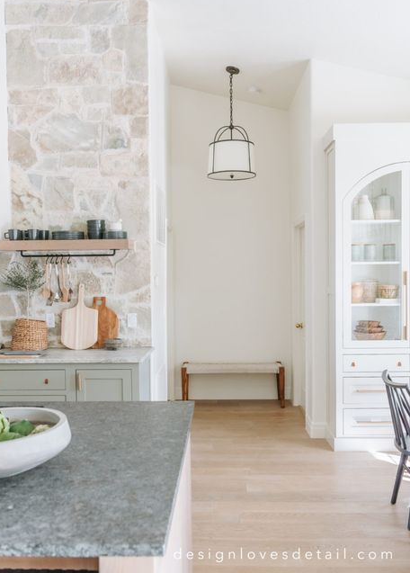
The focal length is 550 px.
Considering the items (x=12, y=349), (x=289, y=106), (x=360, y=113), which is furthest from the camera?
(x=289, y=106)

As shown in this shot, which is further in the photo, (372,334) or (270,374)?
(270,374)

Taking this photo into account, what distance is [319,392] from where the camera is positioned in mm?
4780

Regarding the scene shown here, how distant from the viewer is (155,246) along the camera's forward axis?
444 cm

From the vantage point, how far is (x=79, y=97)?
163 inches

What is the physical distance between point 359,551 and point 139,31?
375 cm

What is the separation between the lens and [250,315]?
6.29 meters

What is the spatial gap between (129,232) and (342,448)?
2.44m

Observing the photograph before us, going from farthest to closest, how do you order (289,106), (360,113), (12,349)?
1. (289,106)
2. (360,113)
3. (12,349)

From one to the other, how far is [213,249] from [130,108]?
244cm

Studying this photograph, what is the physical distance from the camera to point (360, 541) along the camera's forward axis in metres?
2.93

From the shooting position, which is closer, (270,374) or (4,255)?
(4,255)

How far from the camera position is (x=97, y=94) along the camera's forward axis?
4.13 m

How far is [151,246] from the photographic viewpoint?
165 inches

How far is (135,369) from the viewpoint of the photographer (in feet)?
11.9

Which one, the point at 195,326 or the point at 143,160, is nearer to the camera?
the point at 143,160

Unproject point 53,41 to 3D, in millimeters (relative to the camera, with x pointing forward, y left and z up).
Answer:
(4110, 1140, 1839)

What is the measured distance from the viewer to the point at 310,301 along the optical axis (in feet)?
16.1

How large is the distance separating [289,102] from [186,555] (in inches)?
198

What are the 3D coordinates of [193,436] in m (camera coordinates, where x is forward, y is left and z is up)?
(4.93, 0.10, -1.36)

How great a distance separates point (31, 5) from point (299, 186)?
113 inches

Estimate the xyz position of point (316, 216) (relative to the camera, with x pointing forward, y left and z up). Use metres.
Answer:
(4.76, -0.98, 0.61)

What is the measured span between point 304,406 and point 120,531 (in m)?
4.92
